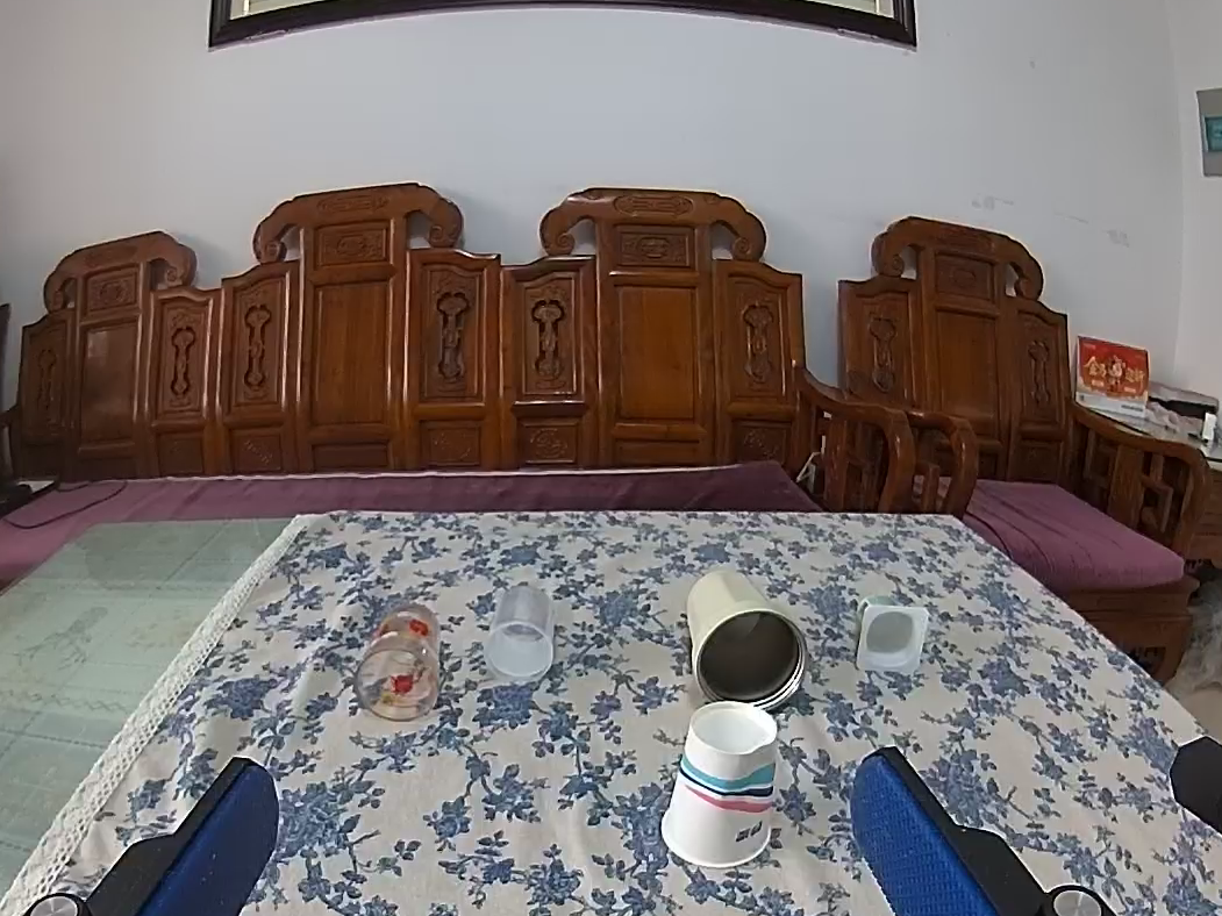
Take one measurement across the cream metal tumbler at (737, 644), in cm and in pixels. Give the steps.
True size ~ 8.9 cm
Endpoints: (698, 687), (772, 607)
Apparent size = sqrt((772 - 698)**2 + (687 - 607)**2) = 109 px
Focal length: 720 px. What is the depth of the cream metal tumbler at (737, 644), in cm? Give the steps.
Depth = focal length * true size / apparent size = 720 * 8.9 / 109 = 58.8 cm
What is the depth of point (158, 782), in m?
0.461
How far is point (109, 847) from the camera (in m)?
0.388
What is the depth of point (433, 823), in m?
0.448
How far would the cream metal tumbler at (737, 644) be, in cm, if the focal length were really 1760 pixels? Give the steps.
Depth = focal length * true size / apparent size = 1760 * 8.9 / 109 = 143.7 cm
